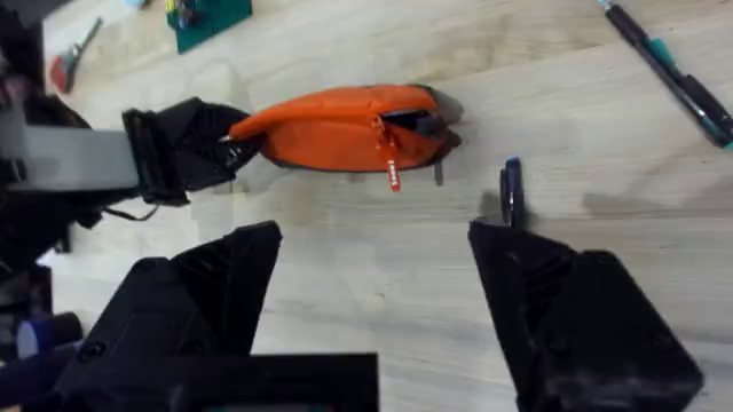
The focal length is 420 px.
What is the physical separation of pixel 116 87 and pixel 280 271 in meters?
0.489

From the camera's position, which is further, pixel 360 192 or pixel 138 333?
pixel 360 192

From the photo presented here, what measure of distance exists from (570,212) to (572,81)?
0.348 feet

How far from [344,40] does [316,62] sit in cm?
4.3

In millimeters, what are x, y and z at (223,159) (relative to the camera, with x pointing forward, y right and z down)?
(436, -153, -41)

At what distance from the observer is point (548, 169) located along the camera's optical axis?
35.0 centimetres

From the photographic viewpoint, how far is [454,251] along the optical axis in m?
0.397

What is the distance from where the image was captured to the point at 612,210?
1.068ft

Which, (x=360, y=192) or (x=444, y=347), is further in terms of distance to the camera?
(x=360, y=192)

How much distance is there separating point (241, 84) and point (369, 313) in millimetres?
342

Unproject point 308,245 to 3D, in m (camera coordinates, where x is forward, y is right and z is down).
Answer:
(0.497, -0.074, 0.055)

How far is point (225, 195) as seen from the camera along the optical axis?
0.579 metres

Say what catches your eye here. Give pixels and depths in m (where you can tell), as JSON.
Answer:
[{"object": "bag", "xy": [343, 129], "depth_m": 0.370}, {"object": "green board", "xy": [206, 17]}]

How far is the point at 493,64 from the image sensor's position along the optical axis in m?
0.374

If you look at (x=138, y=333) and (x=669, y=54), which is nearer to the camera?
(x=138, y=333)

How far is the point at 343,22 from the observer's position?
0.463 metres

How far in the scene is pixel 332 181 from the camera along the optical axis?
1.560ft

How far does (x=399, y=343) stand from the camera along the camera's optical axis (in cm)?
43.2
